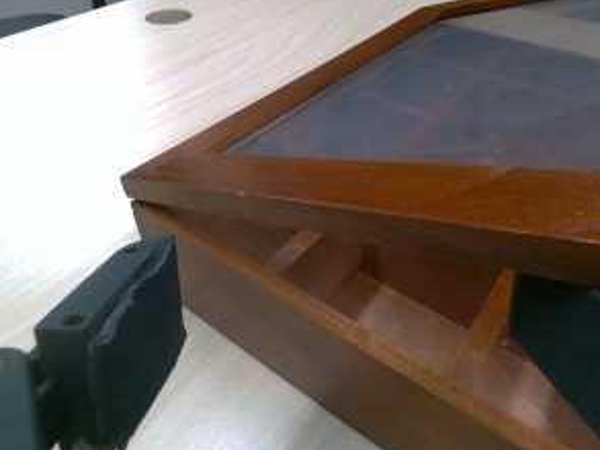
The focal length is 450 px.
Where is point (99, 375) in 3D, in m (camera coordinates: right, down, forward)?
(-0.030, 0.022, 0.065)

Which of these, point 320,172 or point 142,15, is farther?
point 142,15

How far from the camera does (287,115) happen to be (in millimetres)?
221

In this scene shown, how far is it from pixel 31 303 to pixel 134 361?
158mm

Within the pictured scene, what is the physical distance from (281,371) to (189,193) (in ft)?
0.248

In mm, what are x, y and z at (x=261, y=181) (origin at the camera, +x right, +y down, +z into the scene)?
(-12, -13, 133)

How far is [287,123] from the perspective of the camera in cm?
21.3

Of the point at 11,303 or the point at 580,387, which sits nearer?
the point at 580,387

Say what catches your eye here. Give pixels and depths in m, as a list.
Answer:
- inner dividers [484,324]: 0.130 m

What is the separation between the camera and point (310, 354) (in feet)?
0.482

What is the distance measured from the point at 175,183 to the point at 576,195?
12.0cm

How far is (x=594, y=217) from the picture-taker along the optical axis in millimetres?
74

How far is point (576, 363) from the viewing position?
0.245 feet

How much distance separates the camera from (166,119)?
12.63 inches

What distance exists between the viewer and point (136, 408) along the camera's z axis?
75 mm

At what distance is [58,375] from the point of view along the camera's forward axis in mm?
64

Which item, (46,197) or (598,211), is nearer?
(598,211)

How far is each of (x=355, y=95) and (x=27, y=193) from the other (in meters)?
0.196
